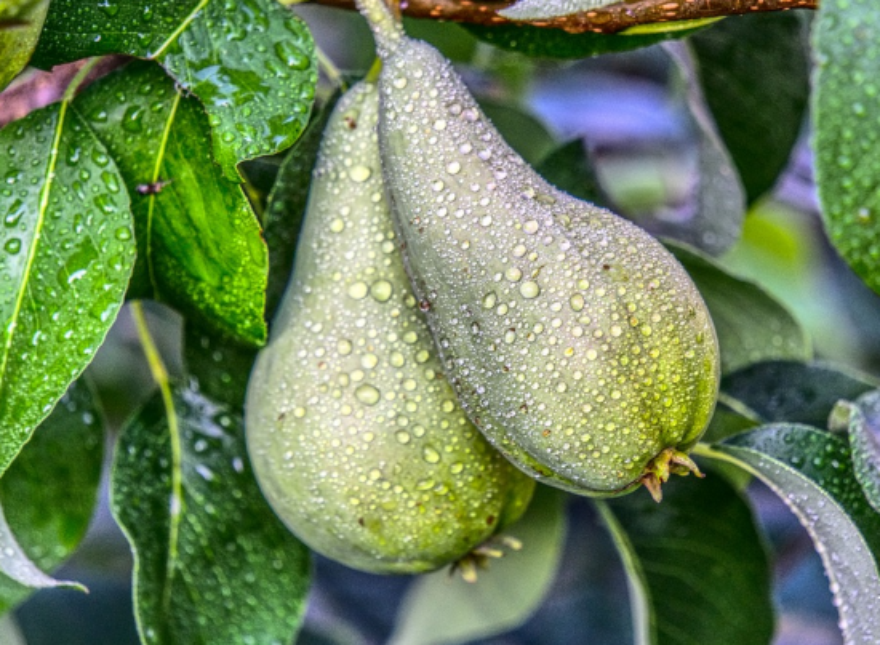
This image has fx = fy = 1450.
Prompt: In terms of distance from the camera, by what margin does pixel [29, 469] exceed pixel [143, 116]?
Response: About 4.6 centimetres

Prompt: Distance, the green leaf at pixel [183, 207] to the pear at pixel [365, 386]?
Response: About 5.1 centimetres

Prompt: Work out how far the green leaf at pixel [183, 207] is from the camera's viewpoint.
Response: About 28.7 centimetres

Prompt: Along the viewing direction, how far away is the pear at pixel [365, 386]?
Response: About 28.1 centimetres

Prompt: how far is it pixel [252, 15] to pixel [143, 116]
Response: About 3.0 centimetres

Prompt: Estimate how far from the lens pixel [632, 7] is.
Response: About 28.1 centimetres

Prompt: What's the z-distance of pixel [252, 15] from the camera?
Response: About 28.4 centimetres

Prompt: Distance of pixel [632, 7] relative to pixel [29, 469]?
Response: About 17.2 centimetres

